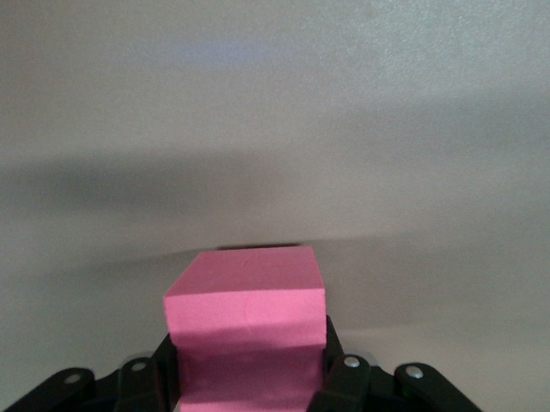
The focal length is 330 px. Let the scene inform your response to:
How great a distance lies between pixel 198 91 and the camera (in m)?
0.16

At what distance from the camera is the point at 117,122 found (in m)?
0.17

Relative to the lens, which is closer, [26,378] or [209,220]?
[209,220]

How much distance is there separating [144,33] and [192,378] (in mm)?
151

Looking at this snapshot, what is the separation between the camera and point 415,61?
0.514 feet

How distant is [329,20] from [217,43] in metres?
0.05

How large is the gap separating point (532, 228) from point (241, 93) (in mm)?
173

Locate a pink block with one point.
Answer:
(247, 319)

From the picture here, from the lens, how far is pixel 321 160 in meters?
0.17

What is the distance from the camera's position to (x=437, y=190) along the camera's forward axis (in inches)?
6.90

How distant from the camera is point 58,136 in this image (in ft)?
0.55

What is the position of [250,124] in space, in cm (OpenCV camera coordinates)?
(-1.3, -4.2, 16.6)

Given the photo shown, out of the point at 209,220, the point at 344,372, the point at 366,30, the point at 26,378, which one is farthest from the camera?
the point at 26,378

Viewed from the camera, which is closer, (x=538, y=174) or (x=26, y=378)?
(x=538, y=174)

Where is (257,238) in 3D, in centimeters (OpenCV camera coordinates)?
(-1.1, 1.7, 18.4)

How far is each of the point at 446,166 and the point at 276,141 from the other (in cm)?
8.9

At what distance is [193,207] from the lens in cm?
17.9

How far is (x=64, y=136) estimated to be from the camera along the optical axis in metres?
0.17
